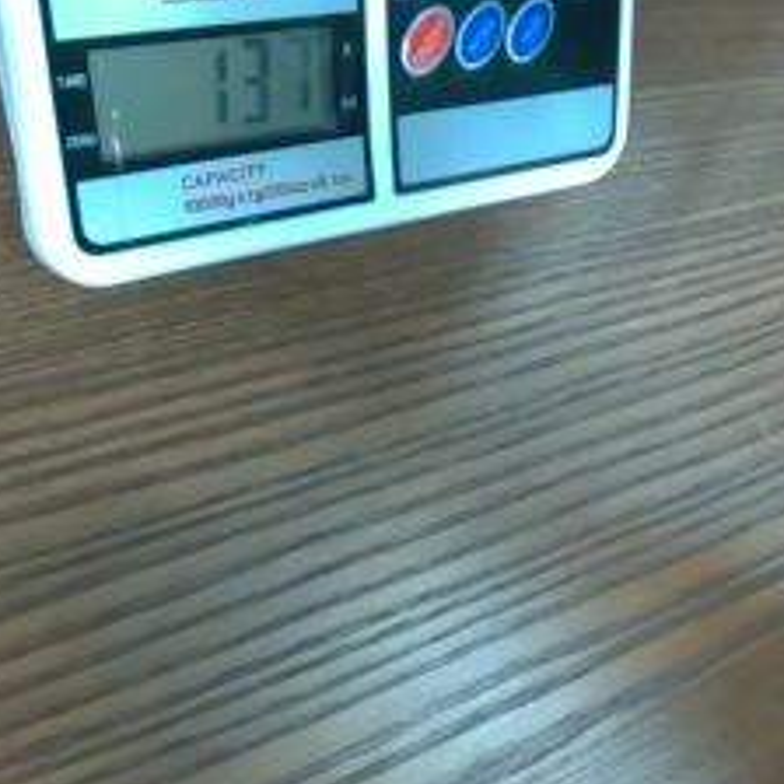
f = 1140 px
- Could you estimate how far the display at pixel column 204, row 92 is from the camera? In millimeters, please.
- It's roughly 213 mm from the lens.
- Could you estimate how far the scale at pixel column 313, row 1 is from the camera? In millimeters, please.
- It's roughly 220 mm from the lens.
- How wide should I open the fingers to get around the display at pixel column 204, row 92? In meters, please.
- Around 0.019 m, I'd say.
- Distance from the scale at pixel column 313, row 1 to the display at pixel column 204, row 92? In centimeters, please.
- roughly 2.9 cm
